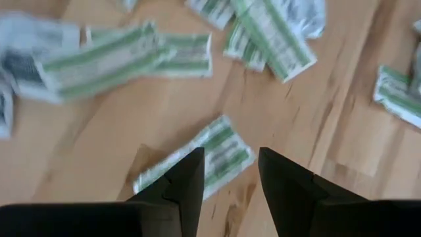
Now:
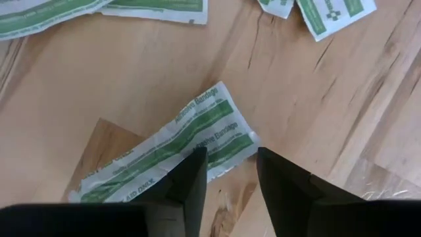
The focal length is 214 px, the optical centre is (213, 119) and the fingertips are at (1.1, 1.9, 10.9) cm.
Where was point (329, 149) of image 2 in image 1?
[303, 154]
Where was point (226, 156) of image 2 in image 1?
[232, 166]
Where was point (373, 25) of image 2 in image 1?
[318, 70]
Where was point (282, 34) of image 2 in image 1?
[260, 81]
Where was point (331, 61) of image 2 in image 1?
[294, 95]
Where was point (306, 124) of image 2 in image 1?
[284, 138]
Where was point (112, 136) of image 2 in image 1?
[150, 154]
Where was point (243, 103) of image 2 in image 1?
[240, 127]
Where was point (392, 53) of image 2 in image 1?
[333, 87]
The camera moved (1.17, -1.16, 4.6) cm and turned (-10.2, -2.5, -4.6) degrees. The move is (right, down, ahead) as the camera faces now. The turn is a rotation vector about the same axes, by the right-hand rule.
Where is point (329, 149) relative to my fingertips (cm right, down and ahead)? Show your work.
Match in image 1: (303, 154)
Lens distortion: small
Without the rotation = (303, 154) rotated by (10.2, 2.5, 4.6) degrees = (311, 123)
Shift in y = 123 - 149 = -26 px
Pixels from centre = 123 - 119 = 4 px
Depth = (focal length * move down - pixels from centre * move ahead) / shift = (214 * (-1.16) - 4 * 4.6) / (-26) = (-248.24 - 18.4) / (-26) = -266.64 / (-26) = 10.3 cm
Right of the camera = (x - centre x) * depth / focal length = (329 - 213) * 10.3 / 214 = 5.6 cm
Down from the camera = (y - centre y) * depth / focal length = (149 - 119) * 10.3 / 214 = 1.4 cm
Offset = (right, down, depth) - fingertips = (5.6, 1.4, 10.3) - (1.1, 1.9, 10.9) = (4.5, -0.5, -0.6) cm
Would the fingertips close on that exact spot? maybe
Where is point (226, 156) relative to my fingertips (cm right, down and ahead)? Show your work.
Match in image 1: (232, 166)
Lens distortion: small
Without the rotation = (232, 166) rotated by (10.2, 2.5, 4.6) degrees = (239, 129)
Shift in y = 129 - 156 = -27 px
Pixels from centre = 129 - 119 = 10 px
Depth = (focal length * move down - pixels from centre * move ahead) / shift = (214 * (-1.16) - 10 * 4.6) / (-27) = (-248.24 - 46) / (-27) = -294.24 / (-27) = 10.9 cm
Right of the camera = (x - centre x) * depth / focal length = (226 - 213) * 10.9 / 214 = 0.7 cm
Down from the camera = (y - centre y) * depth / focal length = (156 - 119) * 10.9 / 214 = 1.9 cm
Offset = (right, down, depth) - fingertips = (0.7, 1.9, 10.9) - (1.1, 1.9, 10.9) = (-0.4, 0.0, 0.0) cm
Would the fingertips close on that exact spot? yes
